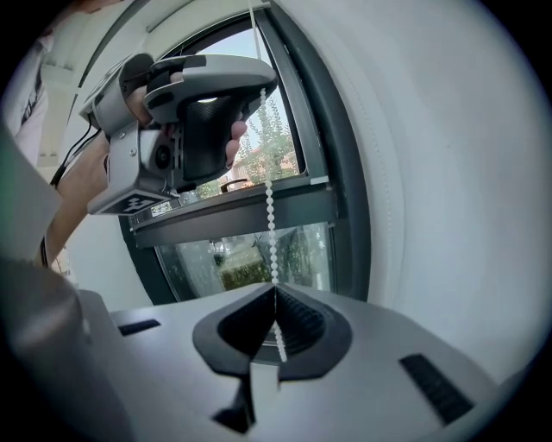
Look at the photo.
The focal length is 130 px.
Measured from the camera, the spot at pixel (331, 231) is 32.2 cm away.
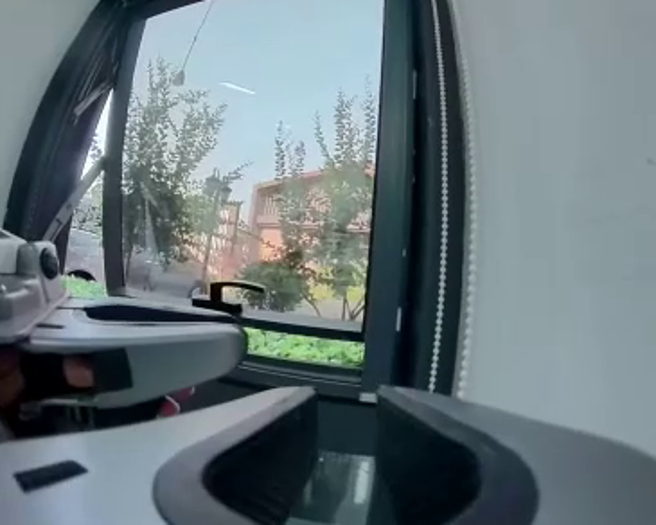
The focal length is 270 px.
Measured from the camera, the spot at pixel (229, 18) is 48.2 cm away.
